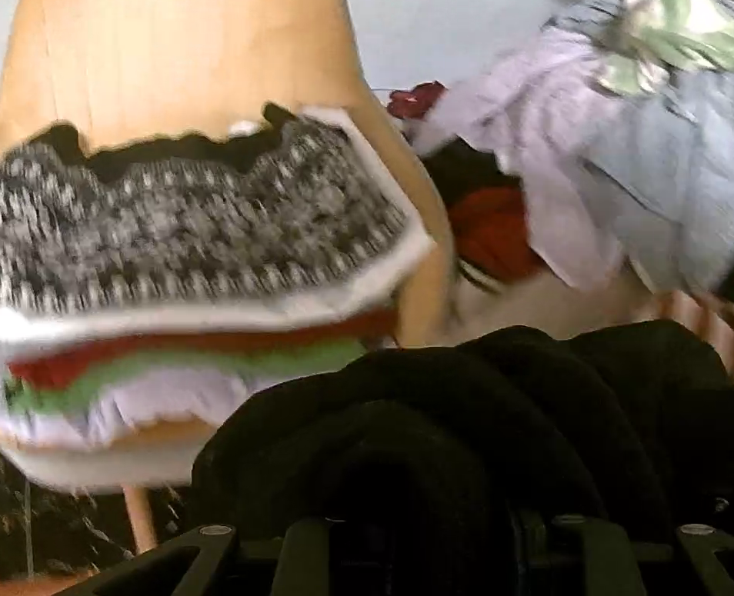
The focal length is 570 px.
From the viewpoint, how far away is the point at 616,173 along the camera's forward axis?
1.608 feet

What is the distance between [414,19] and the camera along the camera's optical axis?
1.698 meters

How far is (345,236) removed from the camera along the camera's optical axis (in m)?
0.527

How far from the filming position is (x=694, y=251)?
44.7 centimetres

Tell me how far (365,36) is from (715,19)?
1.431m

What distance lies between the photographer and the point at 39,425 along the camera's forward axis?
18.50 inches

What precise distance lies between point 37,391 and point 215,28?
1.519ft

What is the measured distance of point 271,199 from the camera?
566mm

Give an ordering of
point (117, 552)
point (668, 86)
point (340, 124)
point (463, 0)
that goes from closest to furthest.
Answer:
point (668, 86) < point (340, 124) < point (117, 552) < point (463, 0)

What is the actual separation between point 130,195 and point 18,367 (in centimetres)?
19.7

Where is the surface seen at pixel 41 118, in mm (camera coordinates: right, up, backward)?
(-414, 228, -609)

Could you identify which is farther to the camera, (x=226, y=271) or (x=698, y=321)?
(x=226, y=271)

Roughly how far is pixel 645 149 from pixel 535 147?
0.126 meters

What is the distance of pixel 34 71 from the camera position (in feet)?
1.915

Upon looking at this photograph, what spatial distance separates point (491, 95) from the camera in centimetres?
62.9

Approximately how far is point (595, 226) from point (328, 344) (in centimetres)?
28.1

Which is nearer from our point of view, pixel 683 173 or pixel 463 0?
pixel 683 173

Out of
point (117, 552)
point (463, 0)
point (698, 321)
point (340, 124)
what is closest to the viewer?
point (698, 321)

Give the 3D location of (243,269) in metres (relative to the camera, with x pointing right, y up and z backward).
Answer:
(-0.108, 0.026, -0.492)

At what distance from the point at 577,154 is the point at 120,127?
55.1cm

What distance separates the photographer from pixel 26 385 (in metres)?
0.460

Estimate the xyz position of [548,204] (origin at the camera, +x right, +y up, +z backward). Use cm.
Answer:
(17.5, 9.4, -53.5)

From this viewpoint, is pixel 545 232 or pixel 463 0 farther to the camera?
pixel 463 0
